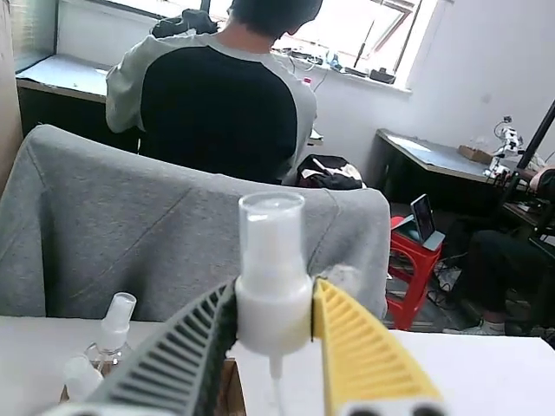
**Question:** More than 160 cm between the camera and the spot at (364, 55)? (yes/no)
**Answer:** yes

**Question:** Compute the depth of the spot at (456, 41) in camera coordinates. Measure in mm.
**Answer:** 2277

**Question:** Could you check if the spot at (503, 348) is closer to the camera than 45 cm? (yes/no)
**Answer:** no

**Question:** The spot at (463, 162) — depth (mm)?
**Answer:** 2258

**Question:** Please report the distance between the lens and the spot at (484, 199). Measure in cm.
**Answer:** 230.3

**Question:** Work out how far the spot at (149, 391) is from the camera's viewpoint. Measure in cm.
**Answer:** 7.9

